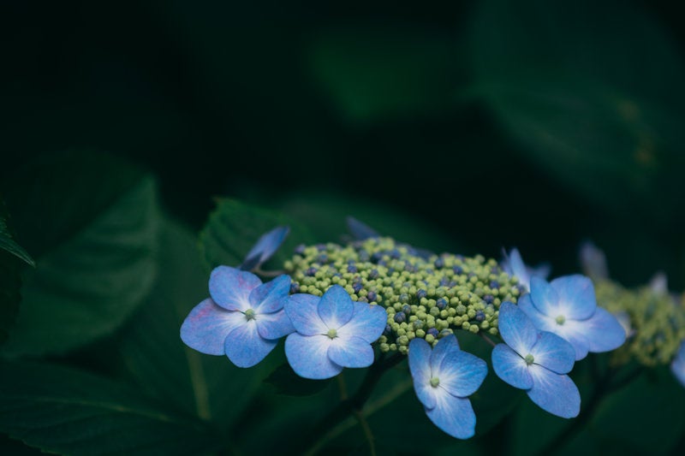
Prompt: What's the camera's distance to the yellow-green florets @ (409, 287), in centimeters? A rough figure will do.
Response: It's 30 cm away.

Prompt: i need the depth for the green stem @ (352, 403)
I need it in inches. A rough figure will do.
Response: Close to 12 in.

